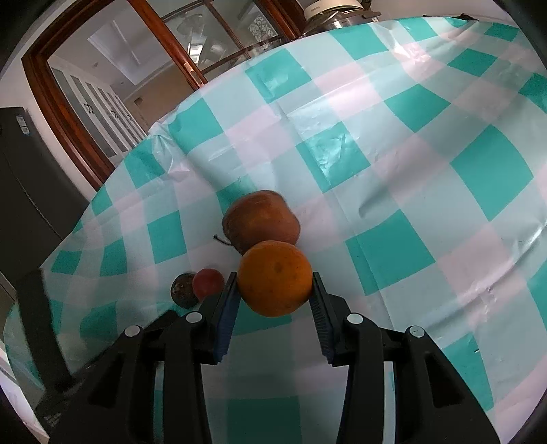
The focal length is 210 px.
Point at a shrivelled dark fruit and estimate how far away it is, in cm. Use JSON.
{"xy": [259, 216], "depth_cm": 16.1}
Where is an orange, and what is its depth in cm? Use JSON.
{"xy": [274, 275], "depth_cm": 10.1}
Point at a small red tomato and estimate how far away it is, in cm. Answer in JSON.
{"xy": [208, 281], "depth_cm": 18.8}
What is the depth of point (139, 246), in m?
0.253
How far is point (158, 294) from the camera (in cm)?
22.9
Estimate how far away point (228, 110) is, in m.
0.203
